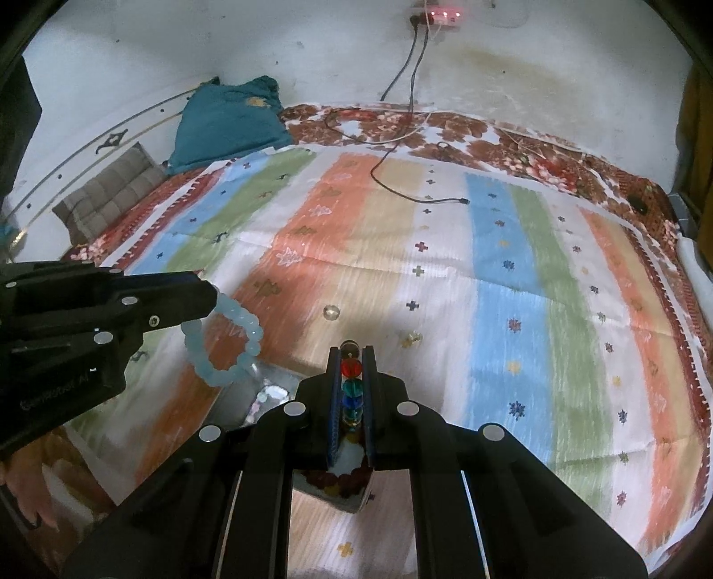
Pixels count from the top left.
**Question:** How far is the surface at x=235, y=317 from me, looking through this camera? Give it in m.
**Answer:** 0.137

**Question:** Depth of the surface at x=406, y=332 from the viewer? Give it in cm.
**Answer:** 31.1

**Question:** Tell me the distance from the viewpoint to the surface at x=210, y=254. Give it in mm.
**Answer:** 406

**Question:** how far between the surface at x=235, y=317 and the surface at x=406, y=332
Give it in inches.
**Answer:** 8.5

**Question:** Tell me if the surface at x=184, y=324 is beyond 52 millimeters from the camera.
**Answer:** Yes.

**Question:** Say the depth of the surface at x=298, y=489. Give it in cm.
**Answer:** 19.2

